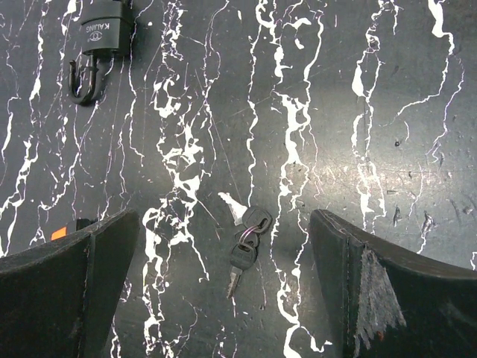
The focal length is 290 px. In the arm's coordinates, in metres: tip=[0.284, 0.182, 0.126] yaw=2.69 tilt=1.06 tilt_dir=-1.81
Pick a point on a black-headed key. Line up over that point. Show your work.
Black-headed key: pixel (257, 216)
Where the gripper would land: (270, 218)
Gap right in the image ≈ -0.011 m
Gap up in the image ≈ 0.001 m
Image right, in the arm's axes = (cos(yaw), sin(yaw)) = (cos(2.69), sin(2.69)) = (-0.900, 0.436)
Image up, in the arm's axes = (-sin(yaw), cos(yaw)) = (-0.436, -0.900)
Move = gap right × image right + gap up × image up = -0.011 × (-0.900, 0.436) + 0.001 × (-0.436, -0.900) = (0.009, -0.006) m
Target = tip + move = (0.284, 0.182) + (0.009, -0.006) = (0.293, 0.176) m
Distance to move = √(0.009² + (-0.006)²) = 0.011 m
Lined up before the move (within 0.02 m)? 0.011 < 0.02, so yes
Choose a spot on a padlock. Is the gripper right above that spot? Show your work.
Padlock: pixel (106, 20)
Where the gripper would land: (270, 218)
Gap right in the image ≈ -0.157 m
Gap up in the image ≈ 0.200 m
Image right, in the arm's axes = (cos(yaw), sin(yaw)) = (cos(2.69), sin(2.69)) = (-0.900, 0.436)
Image up, in the arm's axes = (-sin(yaw), cos(yaw)) = (-0.436, -0.900)
Move = gap right × image right + gap up × image up = -0.157 × (-0.900, 0.436) + 0.200 × (-0.436, -0.900) = (0.054, -0.248) m
Target = tip + move = (0.284, 0.182) + (0.054, -0.248) = (0.338, -0.066) m
Distance to move = √(0.054² + (-0.248)²) = 0.254 m
Lined up (within 0.02 m)? 0.254 ≥ 0.02, so no
